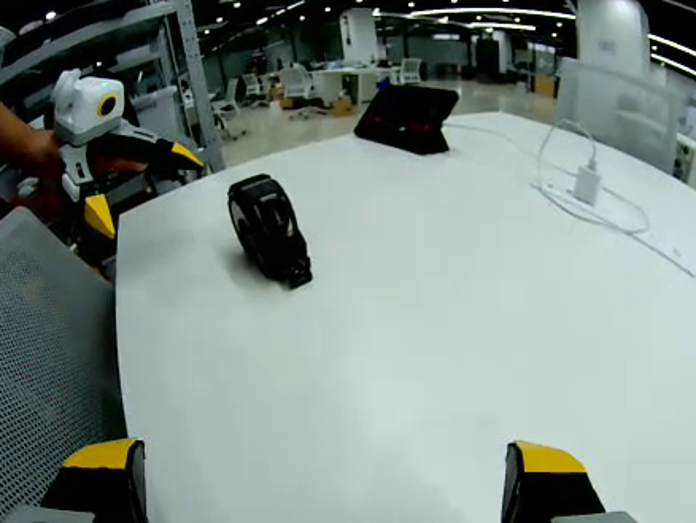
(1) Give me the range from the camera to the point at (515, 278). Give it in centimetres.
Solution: 27.6 cm.
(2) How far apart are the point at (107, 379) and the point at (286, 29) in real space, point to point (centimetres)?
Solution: 634.6 cm.
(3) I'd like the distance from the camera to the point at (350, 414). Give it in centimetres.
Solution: 19.0 cm.
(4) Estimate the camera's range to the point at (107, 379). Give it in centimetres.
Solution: 24.1 cm.
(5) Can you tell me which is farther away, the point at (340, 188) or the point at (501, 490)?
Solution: The point at (340, 188).
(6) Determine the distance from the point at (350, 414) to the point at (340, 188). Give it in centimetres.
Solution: 31.6 cm.
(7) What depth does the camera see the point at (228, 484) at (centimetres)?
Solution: 15.3 cm.
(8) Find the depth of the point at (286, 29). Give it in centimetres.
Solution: 488.6 cm.
